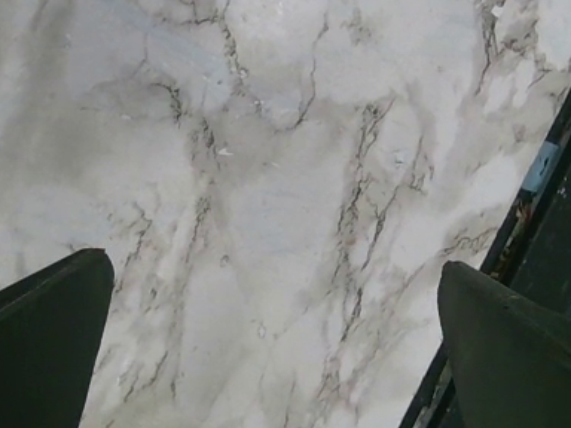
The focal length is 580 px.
Q1. what is distance of the surface at x=188, y=404 to the camera
Roughly is fine.
A1. 29 centimeters.

Q2. Is the distance from the camera to the surface at x=229, y=211 smaller than the distance from the camera to the surface at x=485, y=85?
A2. Yes.

Q3. For the log: distance between the surface at x=152, y=357 and the surface at x=188, y=404? Roughly is fine.
A3. 3 centimeters.

Q4. How much distance separates the camera from the surface at x=31, y=147? Roughly is fine.
A4. 23 centimeters.

